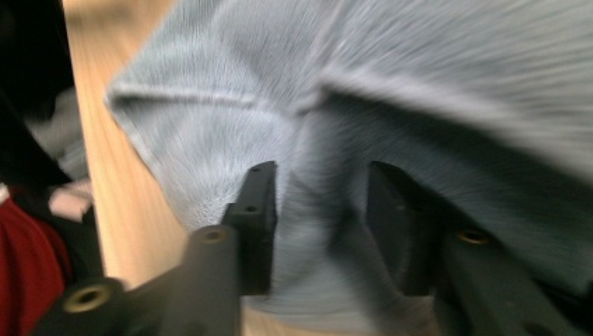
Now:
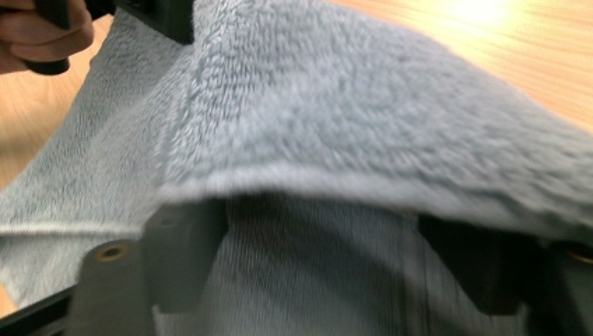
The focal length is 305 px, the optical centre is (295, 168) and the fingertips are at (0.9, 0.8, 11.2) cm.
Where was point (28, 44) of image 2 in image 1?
out of view
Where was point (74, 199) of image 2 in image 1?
[207, 69]
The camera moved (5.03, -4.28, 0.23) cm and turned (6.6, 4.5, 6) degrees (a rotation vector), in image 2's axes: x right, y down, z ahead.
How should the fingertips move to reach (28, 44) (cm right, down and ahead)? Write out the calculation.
In image 1: out of view, so can't triangulate
Depth ≈ 19.1 cm
Right of the camera ≈ -16.9 cm
Down from the camera ≈ -7.9 cm
Offset = (right, down, depth) - fingertips = (-16.9, -7.9, 19.1) - (0.9, 0.8, 11.2) = (-17.8, -8.7, 7.9) cm
Between the fingers? no
